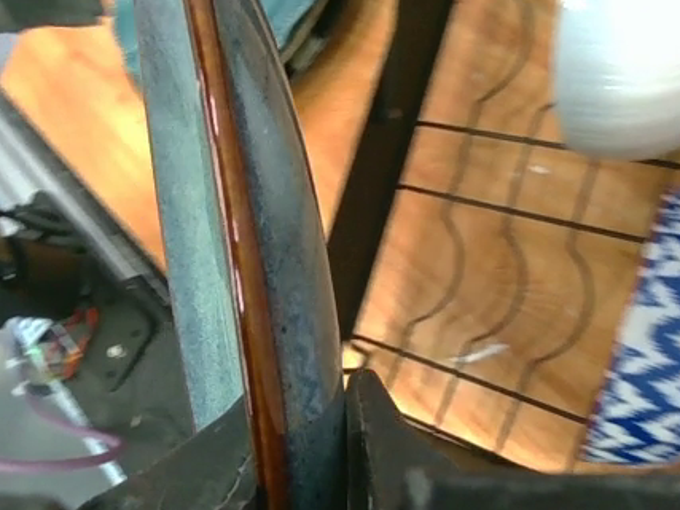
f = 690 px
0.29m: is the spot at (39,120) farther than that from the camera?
Yep
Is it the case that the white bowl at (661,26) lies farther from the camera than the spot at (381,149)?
Nope
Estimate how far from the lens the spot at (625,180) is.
0.337m
